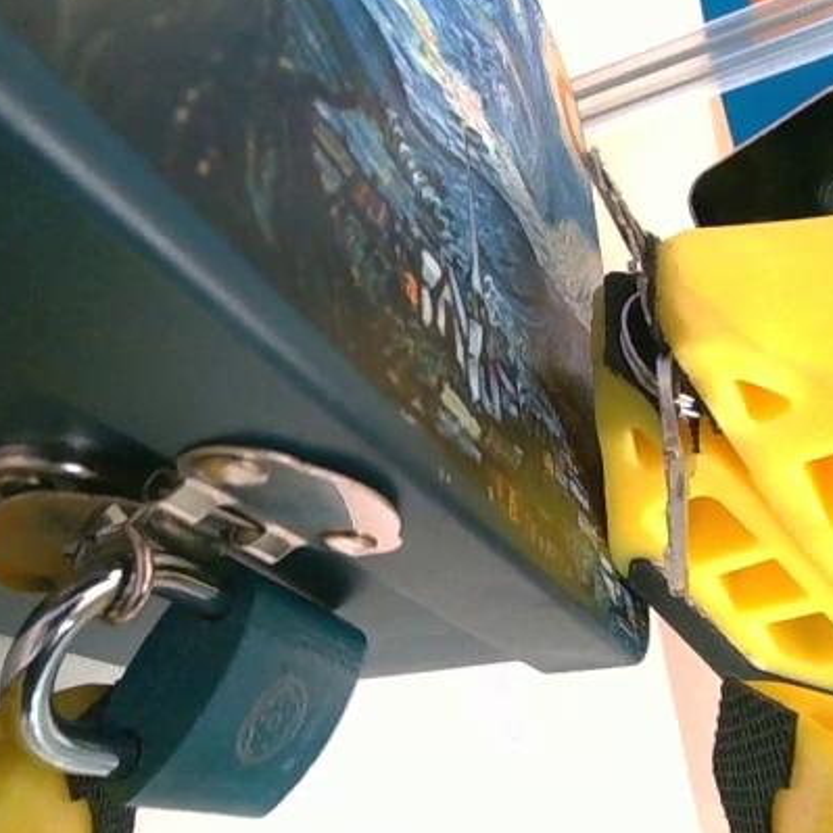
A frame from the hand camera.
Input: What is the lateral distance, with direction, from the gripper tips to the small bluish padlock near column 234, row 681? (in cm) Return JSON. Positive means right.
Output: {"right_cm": -1.9}
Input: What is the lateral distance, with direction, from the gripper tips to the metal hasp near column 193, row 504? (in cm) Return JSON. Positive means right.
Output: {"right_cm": -1.9}
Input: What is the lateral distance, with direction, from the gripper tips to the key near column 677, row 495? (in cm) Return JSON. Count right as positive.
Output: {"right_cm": 2.9}
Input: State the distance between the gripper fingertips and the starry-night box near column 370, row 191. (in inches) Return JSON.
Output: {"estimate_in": 2.3}
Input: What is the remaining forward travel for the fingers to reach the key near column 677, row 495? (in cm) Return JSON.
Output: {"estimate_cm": 1.3}
